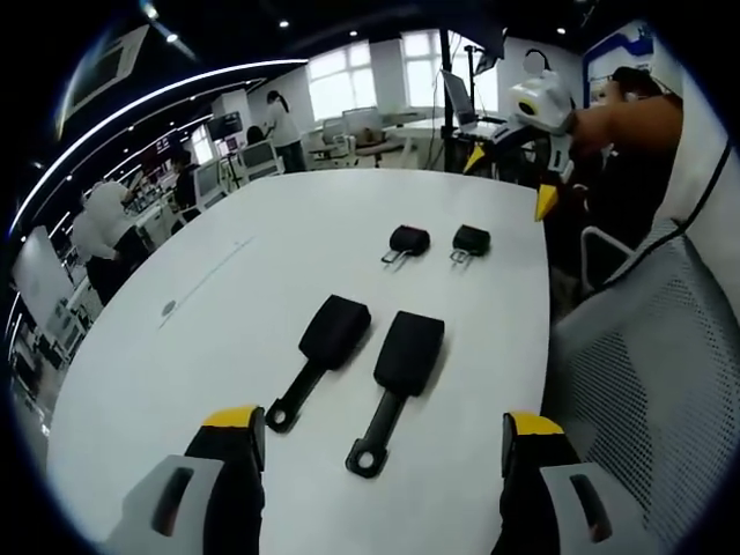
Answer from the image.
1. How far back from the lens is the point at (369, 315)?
The depth is 0.27 m.
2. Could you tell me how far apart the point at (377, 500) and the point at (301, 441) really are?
About 0.09 m apart.
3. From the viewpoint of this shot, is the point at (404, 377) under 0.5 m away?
Yes
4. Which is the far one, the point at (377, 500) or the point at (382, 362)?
That would be the point at (382, 362).
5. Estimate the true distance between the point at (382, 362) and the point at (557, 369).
Roughly 0.18 m.
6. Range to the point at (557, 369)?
Roughly 0.19 m.
